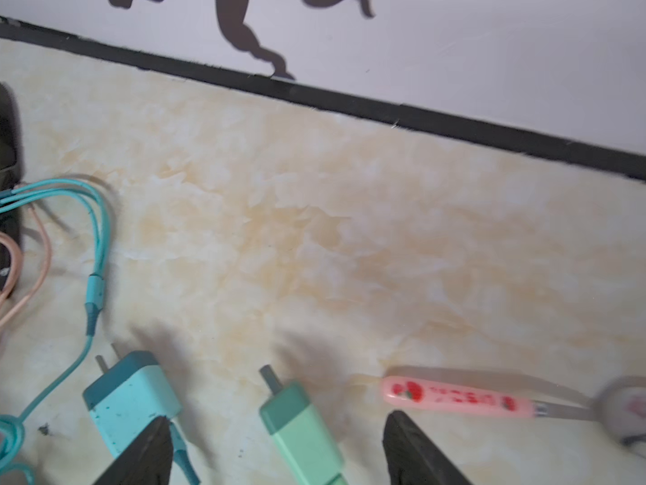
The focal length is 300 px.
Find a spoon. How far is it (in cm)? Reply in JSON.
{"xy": [630, 398], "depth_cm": 17.6}
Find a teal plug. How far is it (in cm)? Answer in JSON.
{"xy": [294, 422], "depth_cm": 15.5}
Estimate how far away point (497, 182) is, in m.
0.23
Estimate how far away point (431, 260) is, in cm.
21.7
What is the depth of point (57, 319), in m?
0.23
